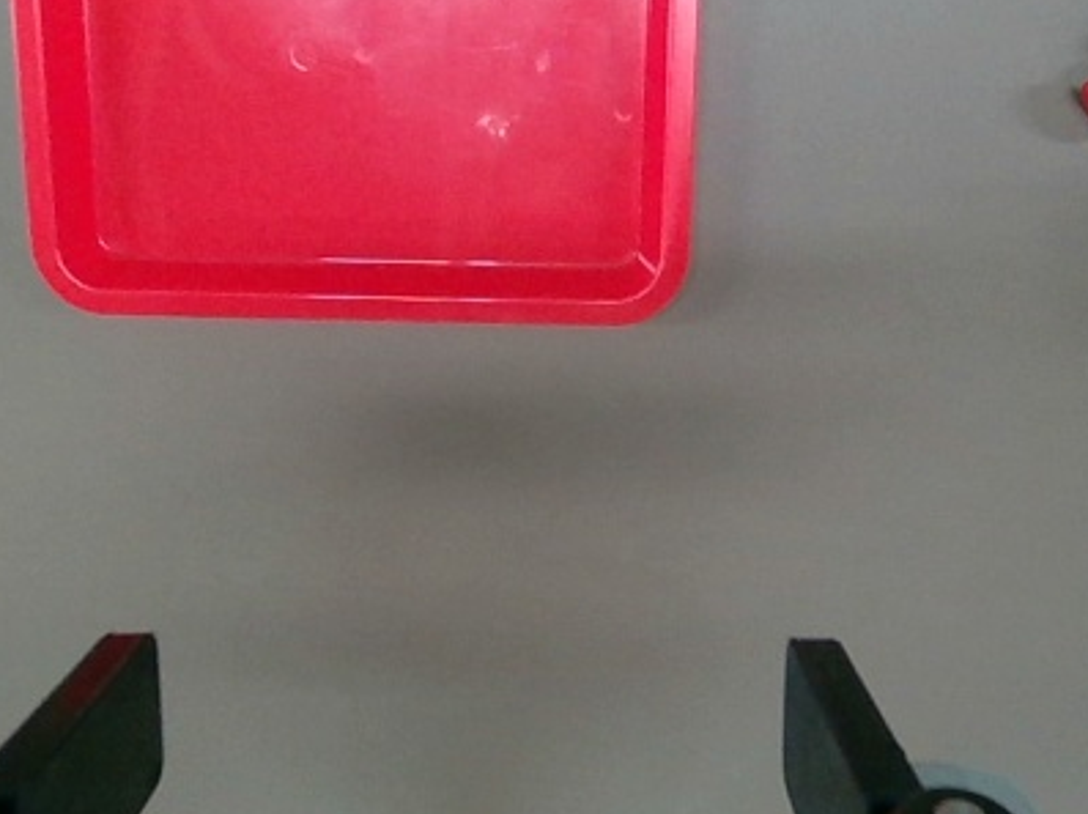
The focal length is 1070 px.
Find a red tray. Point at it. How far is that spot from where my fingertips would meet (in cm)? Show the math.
Where the fingertips would meet: at (476, 660), depth ≈ 16.4 cm
Red tray: at (360, 20), depth ≈ 53.8 cm
Ahead = object depth - fingertip depth = 53.8 - 16.4 = 37.4 cm
Right of the fingertips ≈ -8.2 cm
Down from the fingertips ≈ -18.3 cm
Straight-line distance = √(ahead² + right² + down²) = √(37.4² + (-8.2)² + (-18.3)²) = 42.4 cm
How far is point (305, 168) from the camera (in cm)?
55.4
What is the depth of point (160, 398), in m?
0.582
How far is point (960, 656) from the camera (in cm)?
60.4
